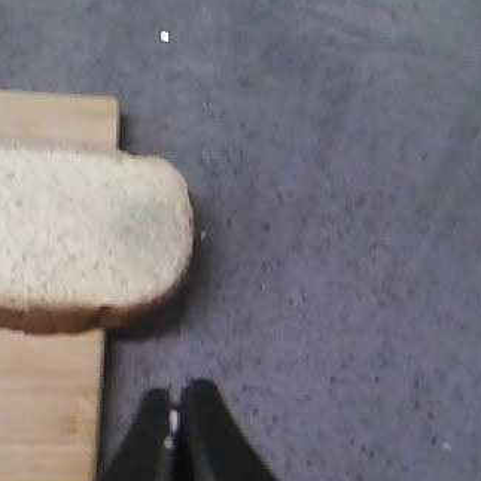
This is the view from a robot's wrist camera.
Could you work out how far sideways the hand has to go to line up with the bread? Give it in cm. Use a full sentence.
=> I need to move sideways to line up with the bread, and the move is 6.5 cm to the left.
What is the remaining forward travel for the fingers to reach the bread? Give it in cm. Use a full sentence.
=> Ignoring sideways offset, the bread is ahead of the fingertips along the gripper's pointing direction by 21.4 cm.
